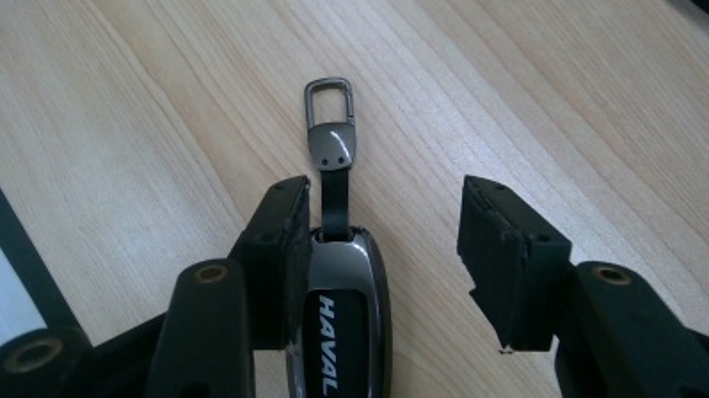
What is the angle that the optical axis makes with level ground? 84°
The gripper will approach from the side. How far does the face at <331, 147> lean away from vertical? 86°
